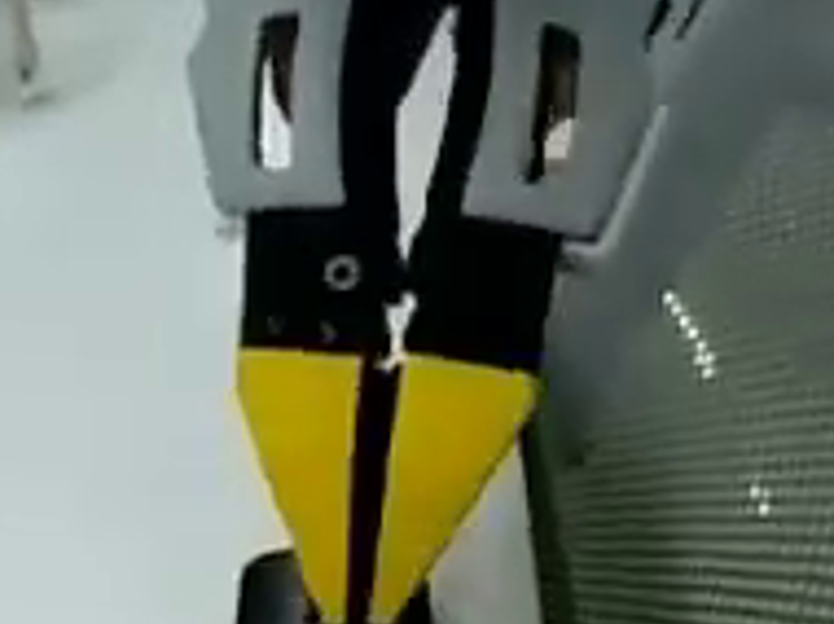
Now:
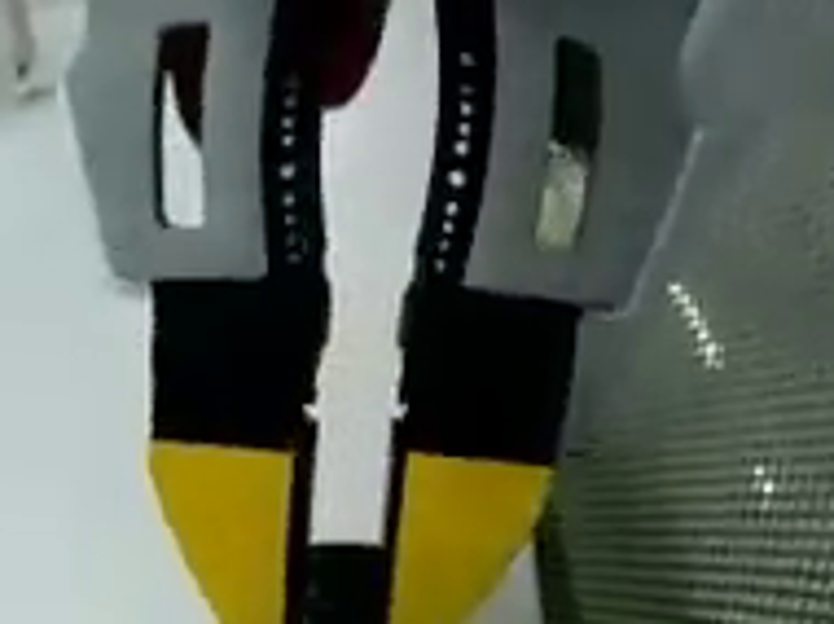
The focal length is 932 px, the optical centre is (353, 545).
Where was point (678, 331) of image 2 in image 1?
[674, 338]
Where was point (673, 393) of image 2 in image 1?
[670, 400]
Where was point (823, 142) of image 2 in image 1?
[821, 153]
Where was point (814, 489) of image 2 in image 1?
[810, 495]
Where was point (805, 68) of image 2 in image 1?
[804, 79]
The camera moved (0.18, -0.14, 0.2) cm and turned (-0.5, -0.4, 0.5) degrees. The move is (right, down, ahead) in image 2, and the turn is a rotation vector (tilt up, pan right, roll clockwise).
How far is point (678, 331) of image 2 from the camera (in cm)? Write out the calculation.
Match in image 1: (674, 338)
Lens distortion: too large to triangulate
Estimated depth ≈ 23.6 cm
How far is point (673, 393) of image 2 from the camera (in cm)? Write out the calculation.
Match in image 1: (670, 400)
Lens distortion: too large to triangulate
Estimated depth ≈ 23.4 cm
